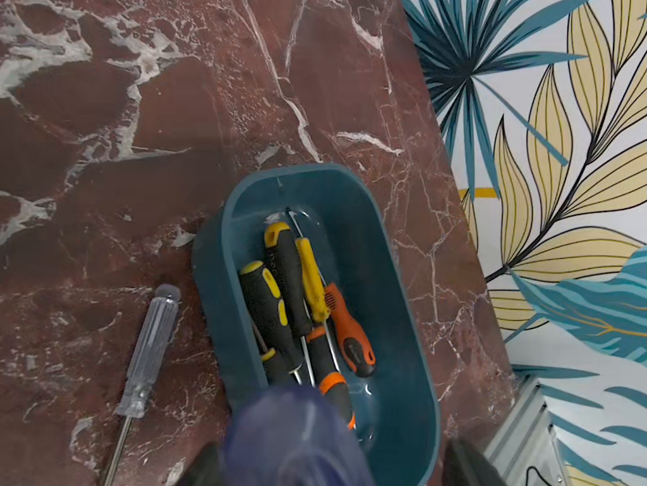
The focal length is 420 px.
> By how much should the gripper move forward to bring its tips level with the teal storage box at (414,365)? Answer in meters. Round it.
0.21 m along the approach axis.
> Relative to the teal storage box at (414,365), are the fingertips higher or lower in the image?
The fingertips are lower in the image.
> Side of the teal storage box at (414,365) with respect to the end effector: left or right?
Hmm, right.
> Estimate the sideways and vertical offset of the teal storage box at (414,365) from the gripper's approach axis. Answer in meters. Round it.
It's 0.07 m right and 0.19 m down in the gripper's frame.
